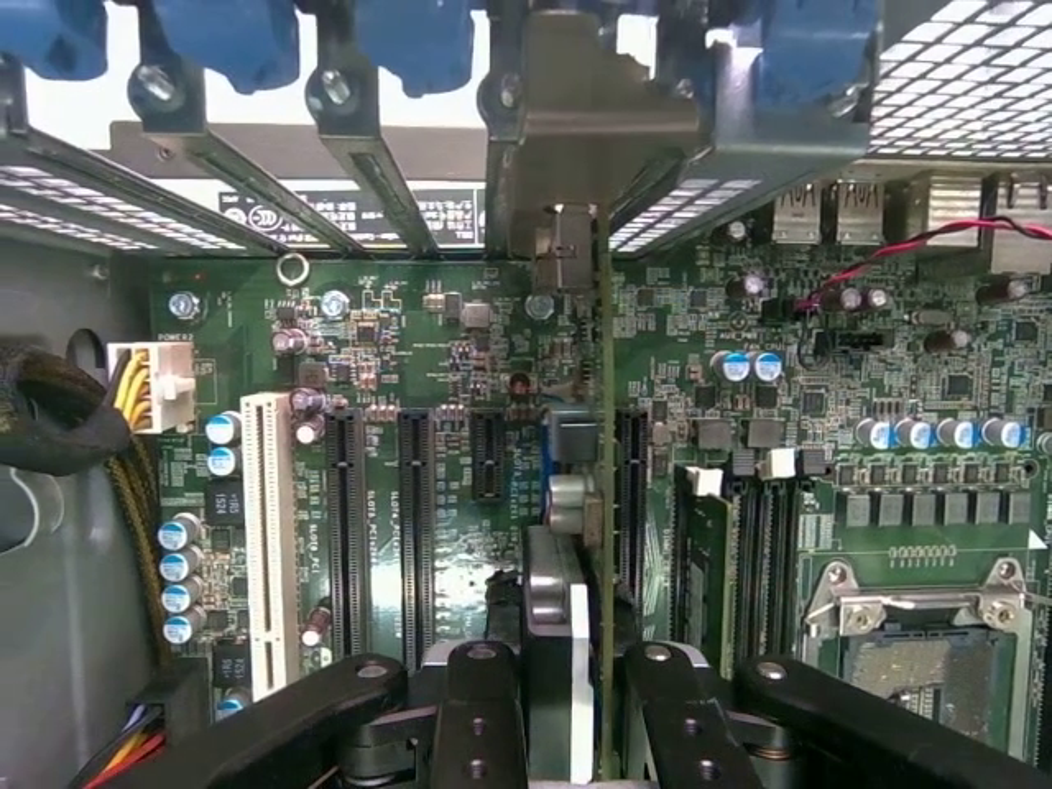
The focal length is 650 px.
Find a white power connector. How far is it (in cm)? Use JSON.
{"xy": [170, 360], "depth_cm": 16.7}
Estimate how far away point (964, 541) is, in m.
0.201
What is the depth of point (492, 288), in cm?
18.6
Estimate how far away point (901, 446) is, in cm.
19.7
